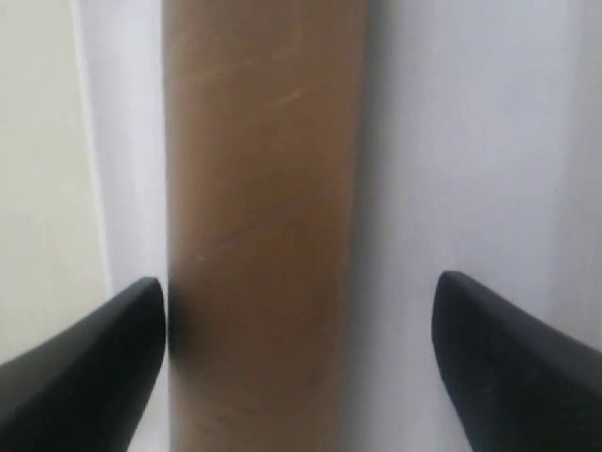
Estimate the camera's range to the empty cardboard tube @ (263, 188).
Answer:
4.1 inches, roughly.
Checking: how far is pixel (324, 122) from my camera right now?
Answer:
Roughly 4.2 inches.
Figure out whether pixel (284, 156) or pixel (472, 243) is nearer the camera.
Answer:
Pixel (284, 156) is closer.
Length of the straight line joining pixel (500, 19) and the empty cardboard tube @ (263, 188)?
Answer:
It comes to 2.7 inches.
Answer this for the image: pixel (541, 420) closer to the camera than pixel (266, 78)? (yes/no)
Answer:
Yes.
Checking: how far is pixel (500, 19) from my camera right now?
Answer:
Roughly 4.4 inches.
Please estimate how far pixel (541, 420) lies from pixel (472, 243).
Answer:
Roughly 2.4 inches in a straight line.
